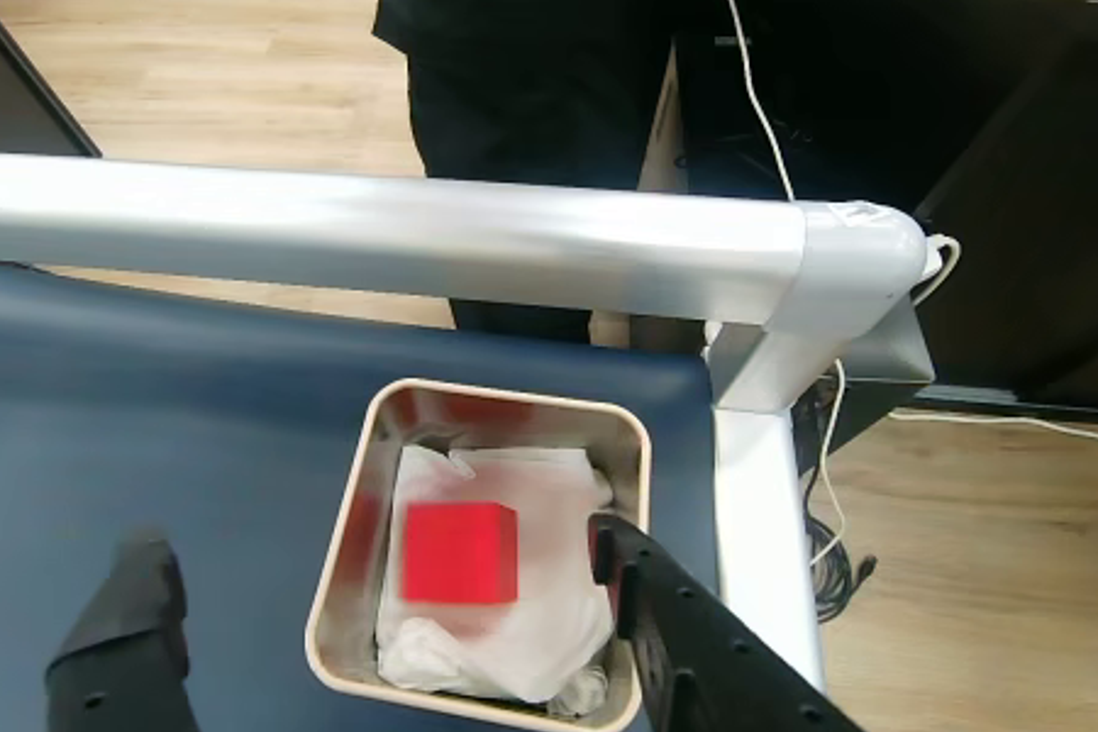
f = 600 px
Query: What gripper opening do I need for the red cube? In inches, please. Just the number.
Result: 1.2
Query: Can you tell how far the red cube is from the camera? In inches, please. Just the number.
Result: 6.6
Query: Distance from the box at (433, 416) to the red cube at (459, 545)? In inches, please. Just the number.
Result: 1.5
